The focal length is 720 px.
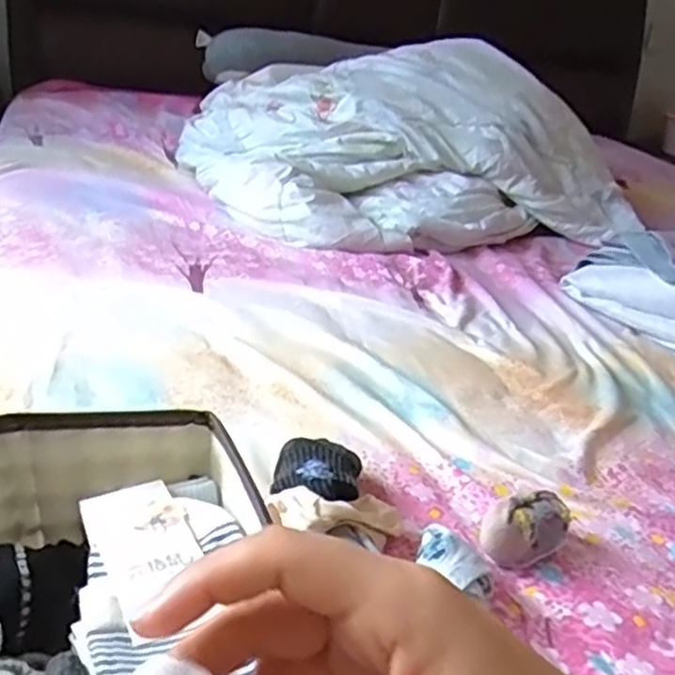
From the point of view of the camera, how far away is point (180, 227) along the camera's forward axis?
1143 mm

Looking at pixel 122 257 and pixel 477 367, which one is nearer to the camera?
pixel 477 367

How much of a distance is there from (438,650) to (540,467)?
505mm

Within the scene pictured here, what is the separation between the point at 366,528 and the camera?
50.8 cm

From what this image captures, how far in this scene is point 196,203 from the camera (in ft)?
4.07

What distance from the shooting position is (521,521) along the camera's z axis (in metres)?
0.53

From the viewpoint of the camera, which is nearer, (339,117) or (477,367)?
(477,367)

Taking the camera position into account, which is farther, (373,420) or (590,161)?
(590,161)

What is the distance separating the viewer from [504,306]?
39.86 inches

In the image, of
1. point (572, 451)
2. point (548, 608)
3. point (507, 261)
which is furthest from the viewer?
point (507, 261)

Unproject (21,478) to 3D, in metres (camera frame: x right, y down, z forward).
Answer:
(-0.167, 0.075, 0.380)

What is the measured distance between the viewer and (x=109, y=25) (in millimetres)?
1994

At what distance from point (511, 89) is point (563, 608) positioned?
1.15 m

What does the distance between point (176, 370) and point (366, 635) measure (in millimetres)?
575

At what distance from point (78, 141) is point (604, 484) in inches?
50.20

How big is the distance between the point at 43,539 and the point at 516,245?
1.06 m

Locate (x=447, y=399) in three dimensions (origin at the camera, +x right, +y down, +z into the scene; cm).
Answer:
(11.6, 6.5, 75.3)

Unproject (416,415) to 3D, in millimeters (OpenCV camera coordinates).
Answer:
(79, 77, 717)

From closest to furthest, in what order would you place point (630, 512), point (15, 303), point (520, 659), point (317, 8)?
point (520, 659)
point (630, 512)
point (15, 303)
point (317, 8)

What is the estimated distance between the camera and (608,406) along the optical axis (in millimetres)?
783

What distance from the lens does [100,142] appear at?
1525 millimetres

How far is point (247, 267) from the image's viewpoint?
103.0 centimetres

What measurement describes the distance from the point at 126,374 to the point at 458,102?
916 millimetres
